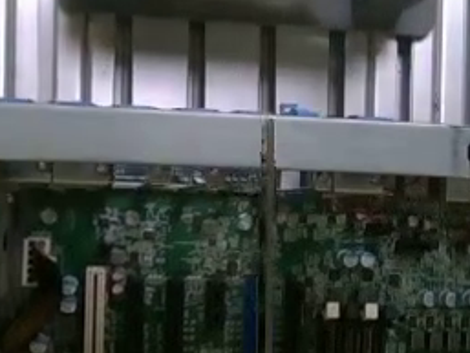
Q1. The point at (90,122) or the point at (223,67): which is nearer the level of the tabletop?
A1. It's the point at (223,67).

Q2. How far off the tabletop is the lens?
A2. It's 15.2 inches up.

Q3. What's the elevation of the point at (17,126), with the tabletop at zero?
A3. It's 6.7 inches up.

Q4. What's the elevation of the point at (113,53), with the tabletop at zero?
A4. Its height is 0.0 inches.

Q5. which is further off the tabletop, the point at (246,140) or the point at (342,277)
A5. It's the point at (246,140).

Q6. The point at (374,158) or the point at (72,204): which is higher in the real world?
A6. The point at (374,158) is higher.

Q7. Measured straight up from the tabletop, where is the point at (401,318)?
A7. It's 0.9 inches up.

